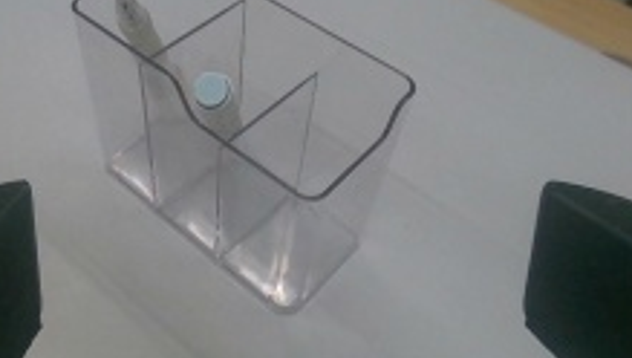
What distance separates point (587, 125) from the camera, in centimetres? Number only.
38.7
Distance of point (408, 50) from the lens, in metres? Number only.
0.409
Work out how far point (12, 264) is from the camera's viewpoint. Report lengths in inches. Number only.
3.1
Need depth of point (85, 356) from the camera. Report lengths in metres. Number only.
0.253
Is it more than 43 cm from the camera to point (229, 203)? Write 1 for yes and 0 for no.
0
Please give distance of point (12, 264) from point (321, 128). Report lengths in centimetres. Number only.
20.5
